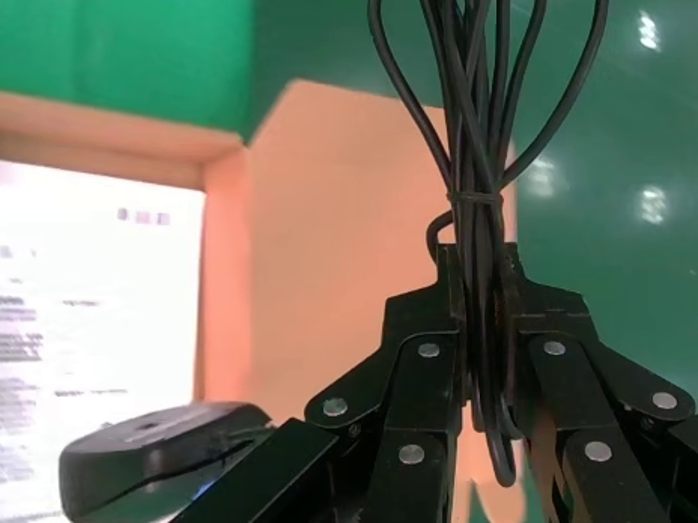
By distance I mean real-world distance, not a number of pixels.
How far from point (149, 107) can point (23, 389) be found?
0.606 feet

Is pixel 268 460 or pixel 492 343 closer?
pixel 268 460

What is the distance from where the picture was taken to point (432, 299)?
13.5 centimetres

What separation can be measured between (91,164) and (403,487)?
373 millimetres

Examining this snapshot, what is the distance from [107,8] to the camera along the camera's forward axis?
428 mm

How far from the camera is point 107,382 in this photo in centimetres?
40.4

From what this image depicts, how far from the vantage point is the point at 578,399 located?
0.315ft

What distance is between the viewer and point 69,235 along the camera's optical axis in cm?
39.9

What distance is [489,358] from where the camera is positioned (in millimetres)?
138

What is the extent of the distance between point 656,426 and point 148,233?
377 millimetres

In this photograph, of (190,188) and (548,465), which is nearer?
(548,465)

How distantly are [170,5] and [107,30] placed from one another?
0.049 metres

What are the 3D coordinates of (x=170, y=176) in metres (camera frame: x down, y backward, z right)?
(-0.055, -0.440, -0.113)

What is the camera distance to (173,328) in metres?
0.432

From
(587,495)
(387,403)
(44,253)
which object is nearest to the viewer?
(587,495)

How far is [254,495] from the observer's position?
8.7 centimetres

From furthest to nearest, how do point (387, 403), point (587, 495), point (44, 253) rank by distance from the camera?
point (44, 253)
point (387, 403)
point (587, 495)

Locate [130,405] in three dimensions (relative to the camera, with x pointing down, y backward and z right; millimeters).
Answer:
(86, -411, -128)

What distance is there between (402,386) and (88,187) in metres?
0.348

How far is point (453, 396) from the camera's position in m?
0.104

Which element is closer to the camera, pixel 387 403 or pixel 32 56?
pixel 387 403

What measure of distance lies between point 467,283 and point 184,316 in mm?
327

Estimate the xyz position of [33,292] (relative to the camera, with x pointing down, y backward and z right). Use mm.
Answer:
(17, -386, -171)
